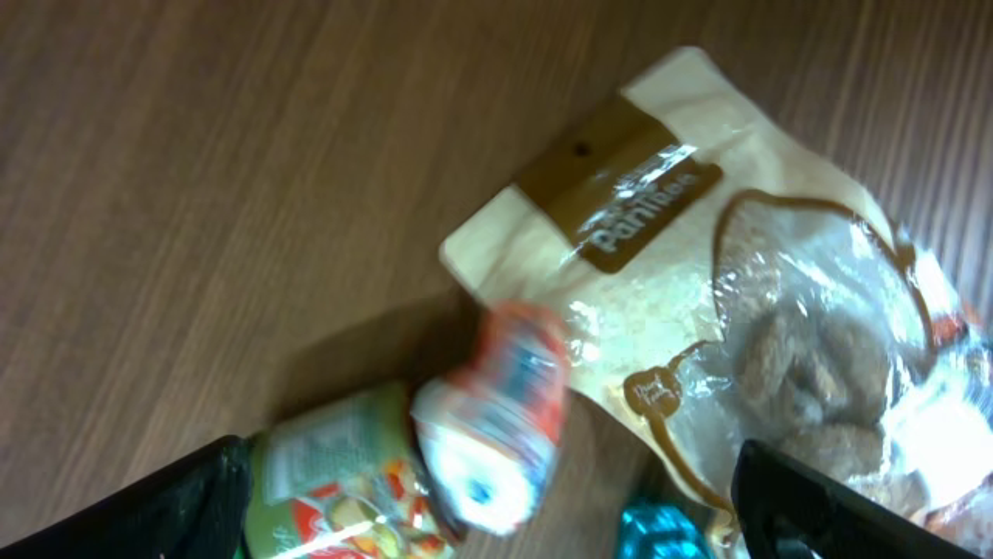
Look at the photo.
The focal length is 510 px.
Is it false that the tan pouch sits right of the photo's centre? No
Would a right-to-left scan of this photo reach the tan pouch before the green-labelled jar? Yes
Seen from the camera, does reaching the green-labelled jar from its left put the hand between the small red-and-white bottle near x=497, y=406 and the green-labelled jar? No
